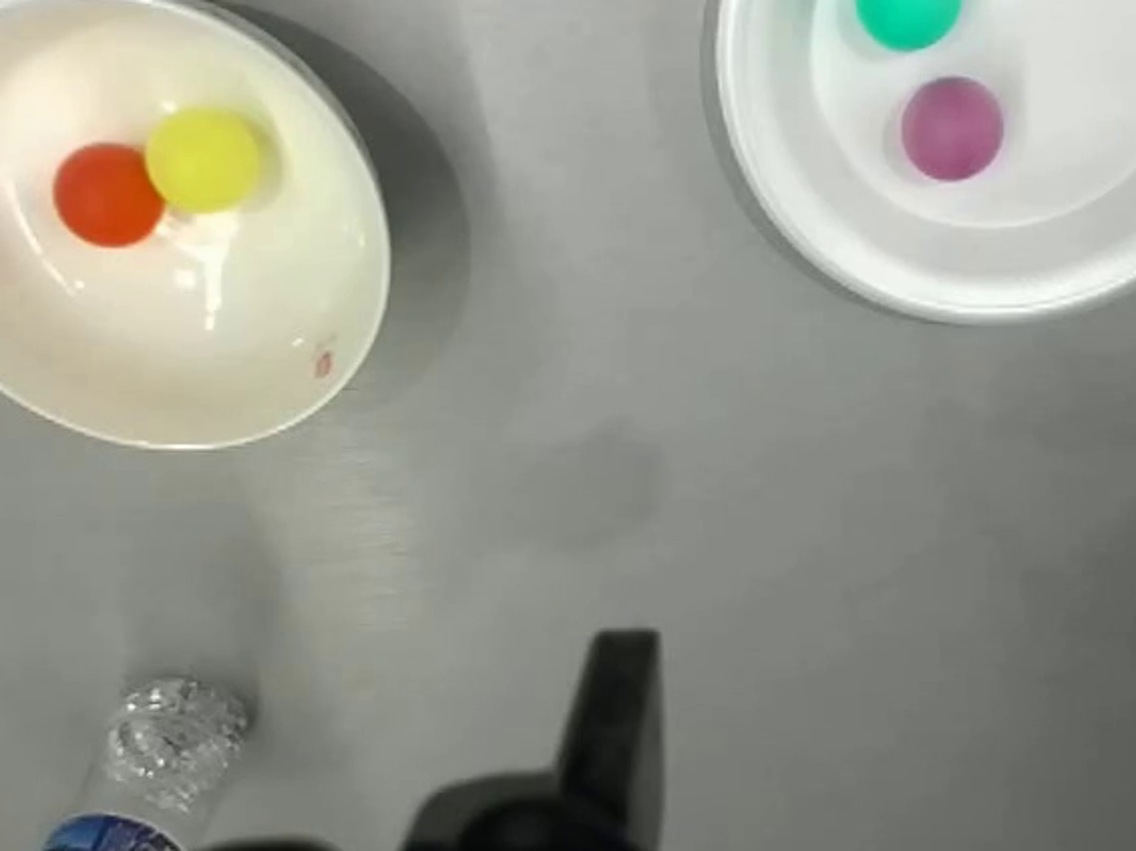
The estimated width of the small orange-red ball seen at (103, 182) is 3.6cm.
